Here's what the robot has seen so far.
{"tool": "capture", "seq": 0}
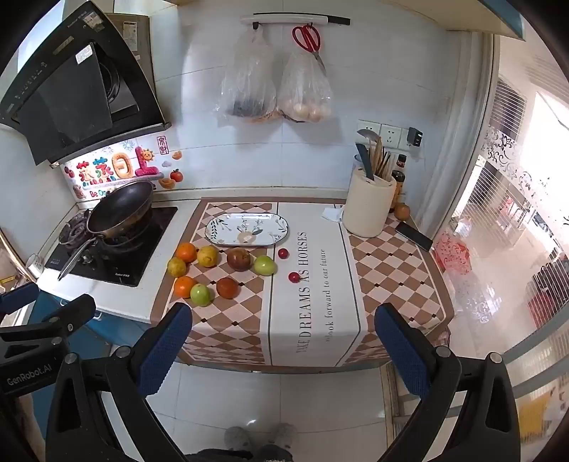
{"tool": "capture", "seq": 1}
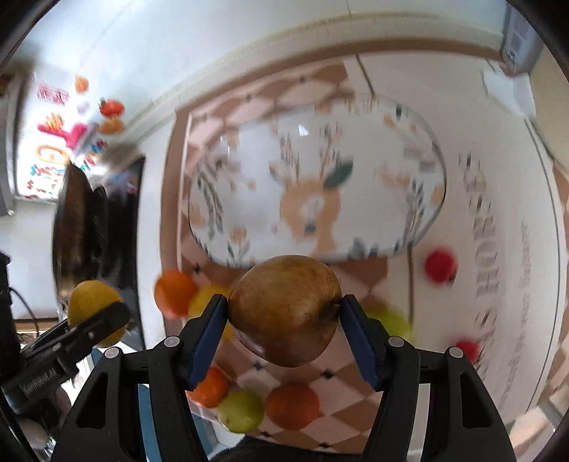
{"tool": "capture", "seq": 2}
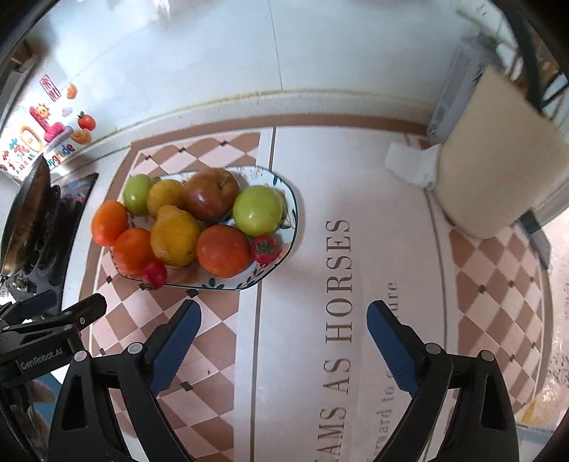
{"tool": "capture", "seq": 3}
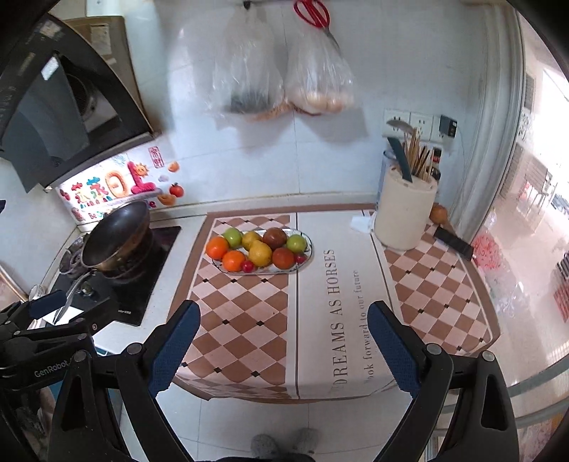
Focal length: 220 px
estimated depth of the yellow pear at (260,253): 550 mm
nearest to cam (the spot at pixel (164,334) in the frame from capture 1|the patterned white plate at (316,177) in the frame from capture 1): The patterned white plate at (316,177) in the frame from capture 1
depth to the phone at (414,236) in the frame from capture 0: 723 mm
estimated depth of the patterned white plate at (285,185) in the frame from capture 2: 251 mm
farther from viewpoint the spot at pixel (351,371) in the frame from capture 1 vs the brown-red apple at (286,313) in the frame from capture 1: The spot at pixel (351,371) in the frame from capture 1
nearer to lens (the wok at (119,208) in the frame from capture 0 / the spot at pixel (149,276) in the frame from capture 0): The spot at pixel (149,276) in the frame from capture 0
